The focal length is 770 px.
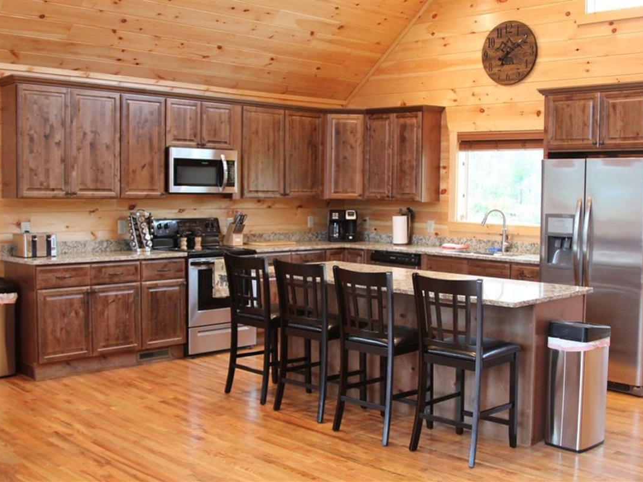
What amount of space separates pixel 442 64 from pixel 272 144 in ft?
6.06

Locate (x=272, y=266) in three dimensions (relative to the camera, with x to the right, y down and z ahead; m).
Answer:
(-0.47, 0.24, 7.25)

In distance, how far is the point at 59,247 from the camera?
6362 millimetres

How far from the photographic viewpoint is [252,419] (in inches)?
191

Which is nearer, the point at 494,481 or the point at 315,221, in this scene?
the point at 494,481

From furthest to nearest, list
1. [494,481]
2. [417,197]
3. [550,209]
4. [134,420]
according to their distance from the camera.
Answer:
[417,197], [550,209], [134,420], [494,481]

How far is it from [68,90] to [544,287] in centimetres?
393

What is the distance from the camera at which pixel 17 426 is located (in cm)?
469

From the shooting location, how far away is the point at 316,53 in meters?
7.47

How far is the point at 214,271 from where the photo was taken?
661 centimetres

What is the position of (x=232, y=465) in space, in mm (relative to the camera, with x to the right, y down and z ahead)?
(-467, 1183, 4038)

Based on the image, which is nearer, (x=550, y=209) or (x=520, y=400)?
(x=520, y=400)

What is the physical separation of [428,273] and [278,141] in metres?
2.98

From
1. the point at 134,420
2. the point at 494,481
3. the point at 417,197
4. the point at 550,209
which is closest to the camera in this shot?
the point at 494,481

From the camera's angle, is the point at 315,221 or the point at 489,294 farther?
the point at 315,221

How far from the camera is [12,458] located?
163 inches

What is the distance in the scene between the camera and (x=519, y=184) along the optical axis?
7.09 m

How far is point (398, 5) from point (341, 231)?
2.36 meters

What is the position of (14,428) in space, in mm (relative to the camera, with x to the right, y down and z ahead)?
(-1862, 1134, 4649)

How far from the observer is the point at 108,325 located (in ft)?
19.9

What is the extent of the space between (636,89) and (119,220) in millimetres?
4320

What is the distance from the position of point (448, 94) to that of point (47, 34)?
3707 mm

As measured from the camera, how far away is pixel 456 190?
7.47 meters
